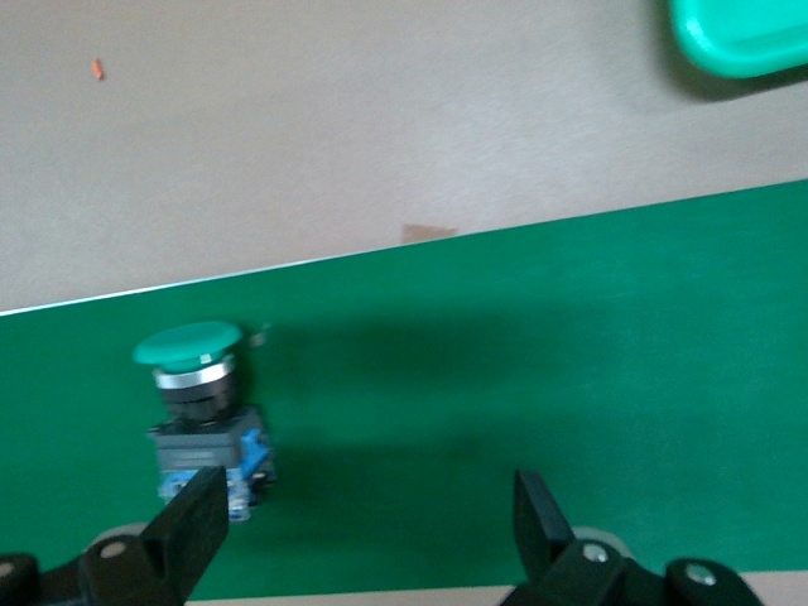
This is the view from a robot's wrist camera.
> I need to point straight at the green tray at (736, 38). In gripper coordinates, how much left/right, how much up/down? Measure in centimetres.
Right by 16.5 cm / up by 17.5 cm.
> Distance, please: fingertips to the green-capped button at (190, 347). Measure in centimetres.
9.0 cm.
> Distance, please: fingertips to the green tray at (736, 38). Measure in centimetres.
25.4 cm.
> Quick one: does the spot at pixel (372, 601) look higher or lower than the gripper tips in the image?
Lower.
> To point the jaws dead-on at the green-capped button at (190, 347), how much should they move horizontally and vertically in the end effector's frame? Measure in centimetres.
Left by 7.4 cm / up by 4.0 cm.
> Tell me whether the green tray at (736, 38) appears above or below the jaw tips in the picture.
Above.
